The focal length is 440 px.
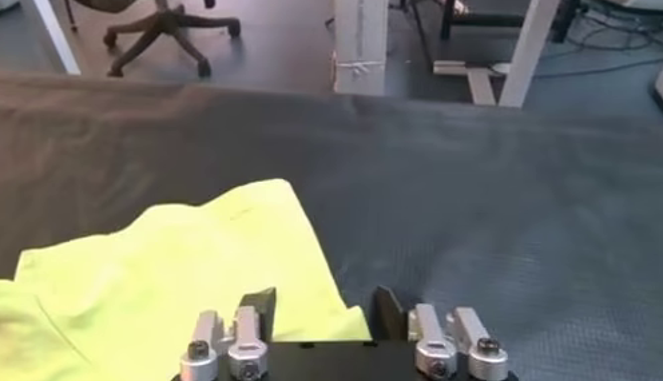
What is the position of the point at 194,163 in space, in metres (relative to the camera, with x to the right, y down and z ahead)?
(-0.096, -0.019, 0.302)

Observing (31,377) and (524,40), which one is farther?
(524,40)

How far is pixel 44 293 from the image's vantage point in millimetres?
230

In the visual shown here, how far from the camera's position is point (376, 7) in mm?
927

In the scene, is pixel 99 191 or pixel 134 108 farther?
pixel 134 108

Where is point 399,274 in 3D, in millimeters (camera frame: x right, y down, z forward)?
(36, 46, 239)

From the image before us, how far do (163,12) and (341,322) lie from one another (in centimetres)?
194.6

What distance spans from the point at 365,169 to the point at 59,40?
1032 millimetres

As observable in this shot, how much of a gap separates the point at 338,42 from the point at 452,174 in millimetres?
767

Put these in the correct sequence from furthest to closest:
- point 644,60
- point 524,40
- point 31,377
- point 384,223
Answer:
1. point 644,60
2. point 524,40
3. point 384,223
4. point 31,377

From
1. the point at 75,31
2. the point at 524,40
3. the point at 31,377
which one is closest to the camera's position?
the point at 31,377

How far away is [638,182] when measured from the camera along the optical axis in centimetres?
28.5

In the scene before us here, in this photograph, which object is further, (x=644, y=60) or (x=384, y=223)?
(x=644, y=60)

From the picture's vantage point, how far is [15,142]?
32.0 centimetres

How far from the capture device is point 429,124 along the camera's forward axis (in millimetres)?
327

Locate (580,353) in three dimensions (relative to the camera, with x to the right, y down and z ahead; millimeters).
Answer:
(116, 76, 209)

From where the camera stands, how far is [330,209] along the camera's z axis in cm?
27.2

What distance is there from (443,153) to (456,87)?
59.83 inches

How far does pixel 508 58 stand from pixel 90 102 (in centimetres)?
184.5

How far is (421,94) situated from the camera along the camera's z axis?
169.8 cm

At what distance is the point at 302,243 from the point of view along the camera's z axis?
0.251 metres

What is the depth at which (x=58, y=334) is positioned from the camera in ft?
0.700

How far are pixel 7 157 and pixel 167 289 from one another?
187mm
